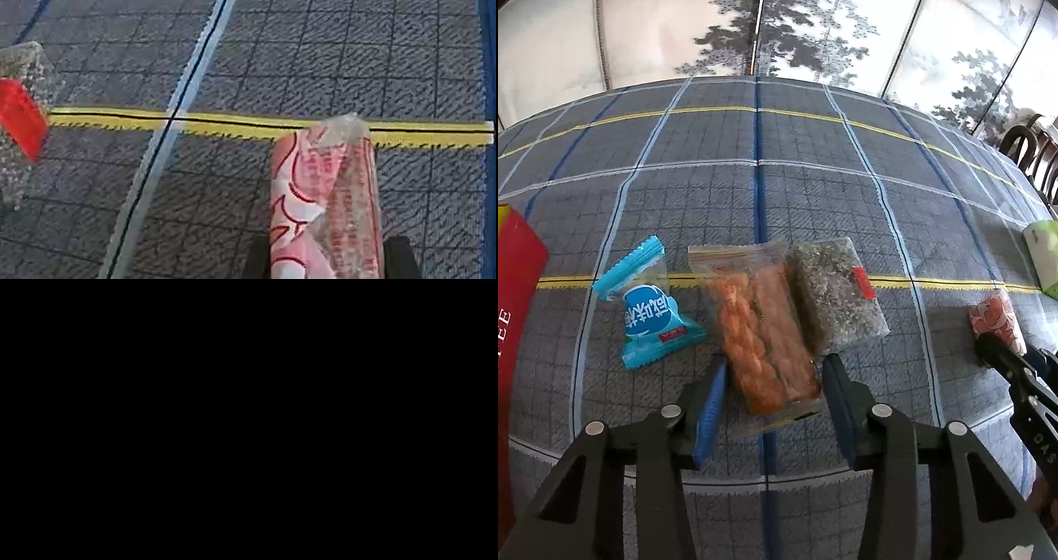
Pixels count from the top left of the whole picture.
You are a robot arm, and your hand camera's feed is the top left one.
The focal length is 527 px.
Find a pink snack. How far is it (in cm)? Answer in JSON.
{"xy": [329, 223], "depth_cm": 10.4}
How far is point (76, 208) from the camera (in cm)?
15.2
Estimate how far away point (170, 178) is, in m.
0.156
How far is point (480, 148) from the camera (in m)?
0.148
